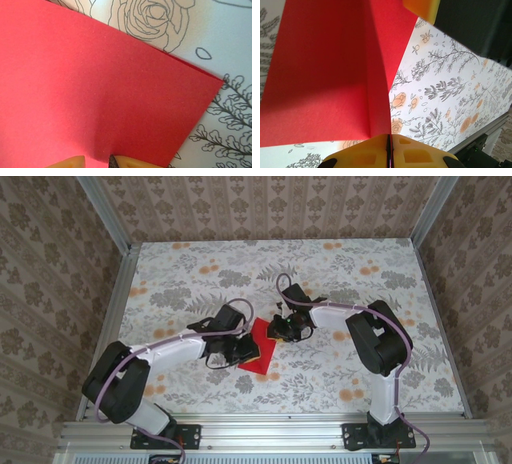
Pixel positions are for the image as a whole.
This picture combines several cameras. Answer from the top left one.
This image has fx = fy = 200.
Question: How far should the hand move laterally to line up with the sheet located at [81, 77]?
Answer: Left by 0.008 m.

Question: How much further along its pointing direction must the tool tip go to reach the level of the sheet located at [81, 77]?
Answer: 0.007 m.

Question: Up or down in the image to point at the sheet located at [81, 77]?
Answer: Up.

